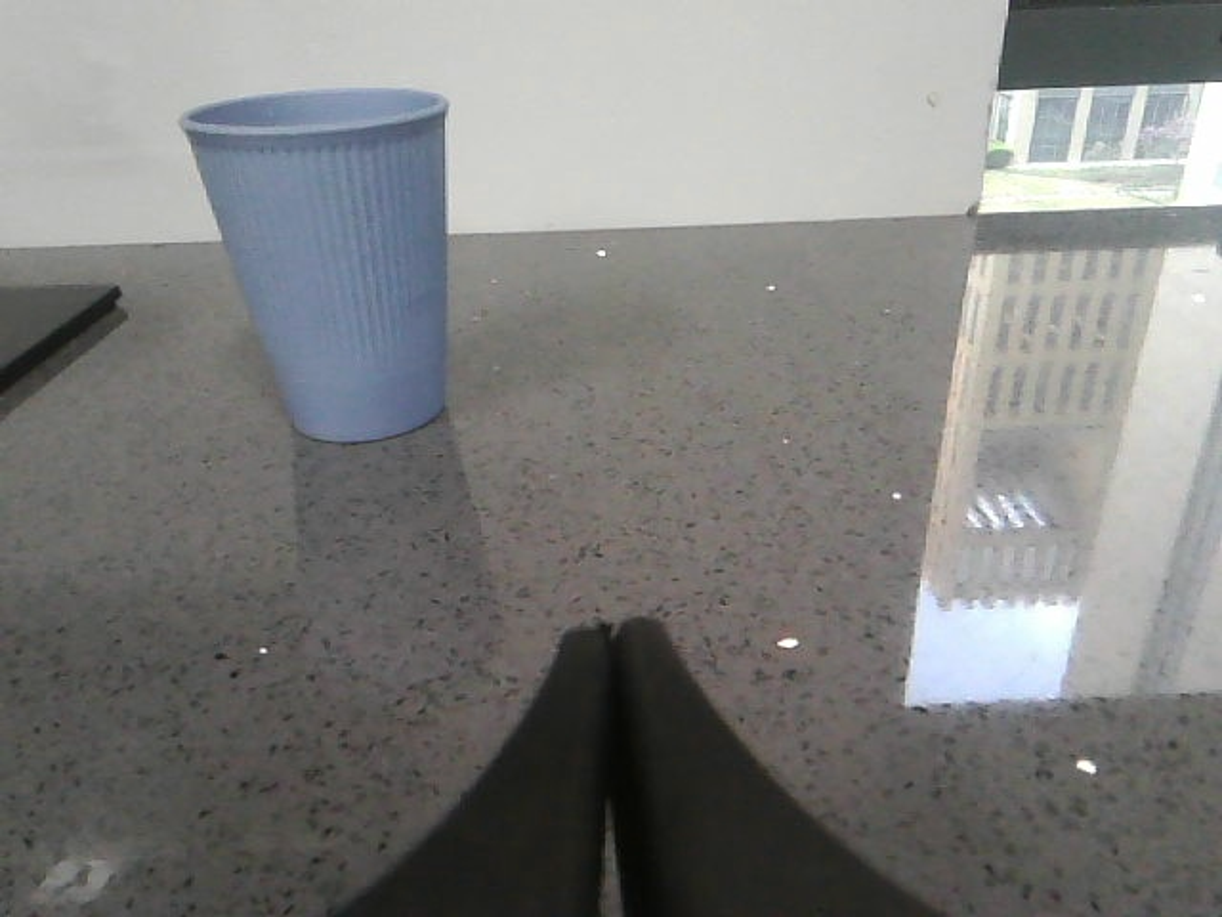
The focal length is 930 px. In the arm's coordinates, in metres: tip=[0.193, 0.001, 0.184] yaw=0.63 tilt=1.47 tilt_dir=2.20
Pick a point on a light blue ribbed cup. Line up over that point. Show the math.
Light blue ribbed cup: at (325, 182)
Where the gripper would land: below the image
Gap right in the image: about -0.079 m
Gap up in the image: about 0.185 m
Image right, in the arm's axes = (cos(yaw), sin(yaw)) = (cos(0.63), sin(0.63)) = (0.808, 0.589)
Image up, in the arm's axes = (-sin(yaw), cos(yaw)) = (-0.589, 0.808)
Move = gap right * image right + gap up * image up = -0.079 * (0.808, 0.589) + 0.185 * (-0.589, 0.808) = (-0.173, 0.103) m
New position = tip + move = (0.193, 0.001) + (-0.173, 0.103) = (0.020, 0.104) m
Distance to move = sqrt((-0.173)^2 + 0.103^2) = 0.201 m
Lined up before moving (within 0.02 m)? 0.201 >= 0.02, so no
